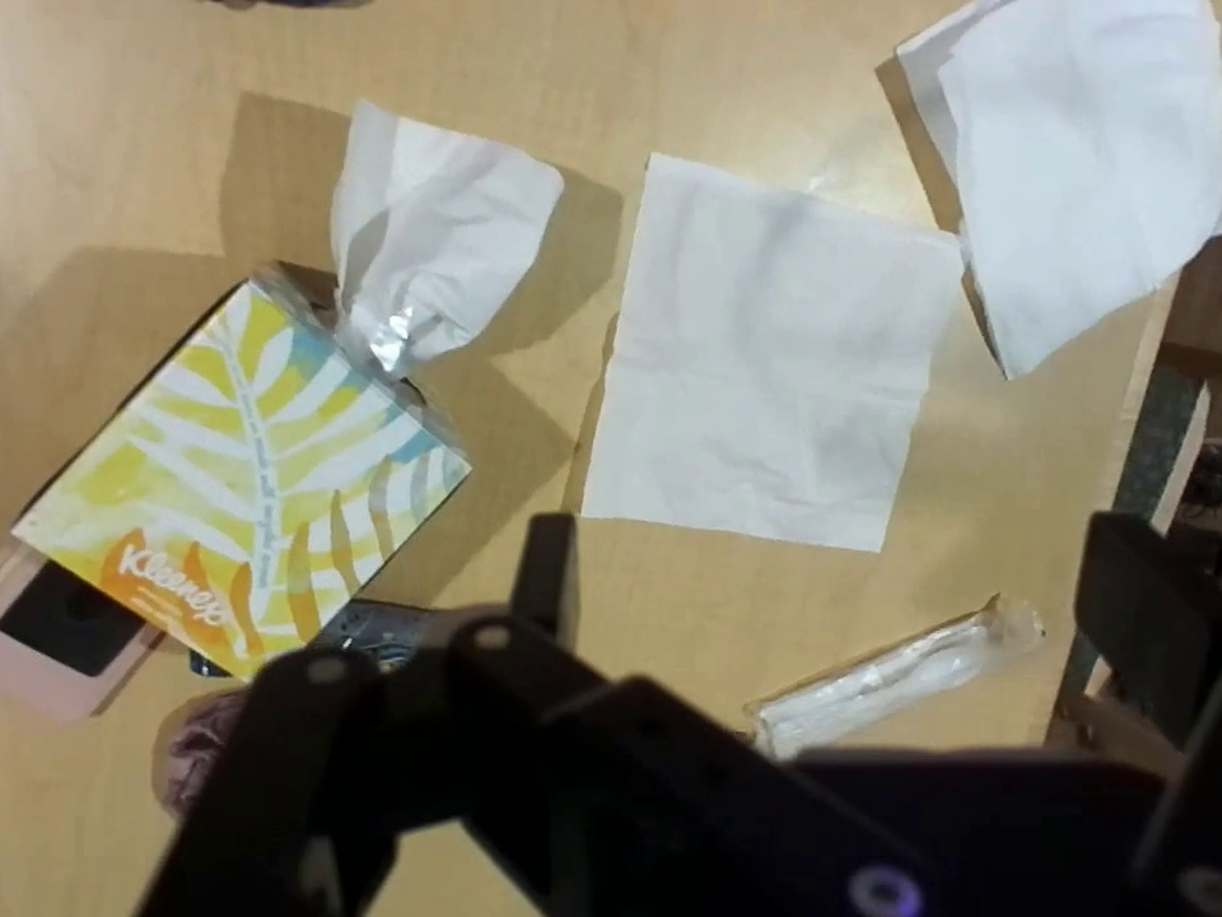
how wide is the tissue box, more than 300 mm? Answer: No
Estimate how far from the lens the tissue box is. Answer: Approximately 372 mm
